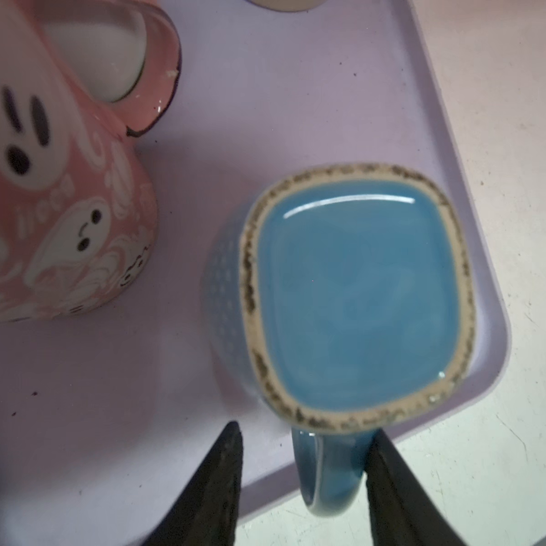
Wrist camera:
Check whether the red mug lies right of the TCP. Reply YES or NO. NO
Camera distance of the red mug (mm)? ~57 millimeters
